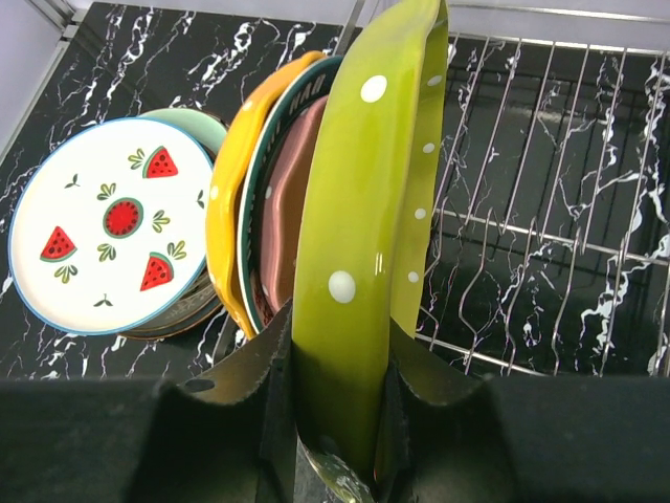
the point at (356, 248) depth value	90 millimeters
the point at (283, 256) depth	212 millimeters
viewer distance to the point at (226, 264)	209 millimeters
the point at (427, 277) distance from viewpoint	368 millimeters
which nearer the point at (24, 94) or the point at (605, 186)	the point at (605, 186)
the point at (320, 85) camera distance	229 millimeters
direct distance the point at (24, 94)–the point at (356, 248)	744 millimeters
